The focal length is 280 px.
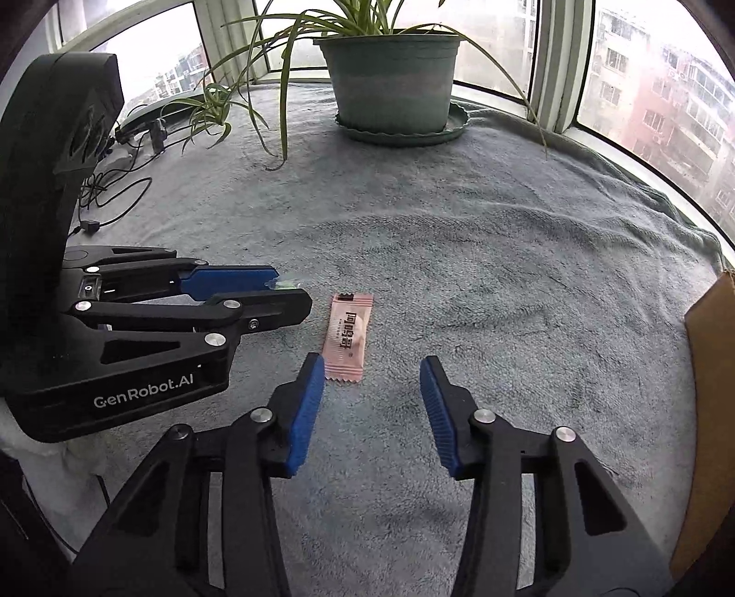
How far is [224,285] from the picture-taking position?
0.13 metres

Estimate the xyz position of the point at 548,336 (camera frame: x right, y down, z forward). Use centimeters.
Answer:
(9.7, 2.5, 13.0)

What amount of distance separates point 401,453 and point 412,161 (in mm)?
224

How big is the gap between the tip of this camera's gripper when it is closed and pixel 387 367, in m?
0.008

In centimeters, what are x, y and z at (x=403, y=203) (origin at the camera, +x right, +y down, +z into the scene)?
(2.5, -6.3, 19.7)

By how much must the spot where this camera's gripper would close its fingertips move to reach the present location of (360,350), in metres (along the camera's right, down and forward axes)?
(-0.005, -0.007, 0.006)

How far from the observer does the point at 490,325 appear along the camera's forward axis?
0.14 meters

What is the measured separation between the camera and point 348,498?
97 millimetres

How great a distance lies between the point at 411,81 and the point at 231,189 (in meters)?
0.19

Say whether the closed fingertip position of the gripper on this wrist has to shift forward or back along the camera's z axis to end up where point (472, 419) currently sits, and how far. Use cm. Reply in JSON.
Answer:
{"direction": "back", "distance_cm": 5.5}

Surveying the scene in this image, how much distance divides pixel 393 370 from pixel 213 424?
0.10 metres

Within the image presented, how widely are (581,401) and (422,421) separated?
0.09m

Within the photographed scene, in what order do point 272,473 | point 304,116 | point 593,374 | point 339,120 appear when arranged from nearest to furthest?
1. point 272,473
2. point 593,374
3. point 339,120
4. point 304,116

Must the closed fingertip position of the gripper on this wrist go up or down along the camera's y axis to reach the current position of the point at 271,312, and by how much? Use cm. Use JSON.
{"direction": "up", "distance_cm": 2.7}

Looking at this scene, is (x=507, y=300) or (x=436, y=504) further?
(x=507, y=300)

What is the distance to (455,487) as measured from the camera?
0.313 feet

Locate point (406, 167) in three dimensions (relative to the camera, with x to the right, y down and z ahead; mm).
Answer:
(32, -105, 225)

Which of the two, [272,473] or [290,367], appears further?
[290,367]

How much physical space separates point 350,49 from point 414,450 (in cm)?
28.0

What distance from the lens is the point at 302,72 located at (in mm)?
470

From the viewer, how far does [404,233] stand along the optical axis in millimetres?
179

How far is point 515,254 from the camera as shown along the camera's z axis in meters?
0.16

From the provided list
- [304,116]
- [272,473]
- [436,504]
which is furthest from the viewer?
[304,116]

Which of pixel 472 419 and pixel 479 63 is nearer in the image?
pixel 472 419

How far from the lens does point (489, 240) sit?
6.74 inches

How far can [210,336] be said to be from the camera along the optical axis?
3.08 inches

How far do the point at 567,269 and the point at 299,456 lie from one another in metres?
0.18
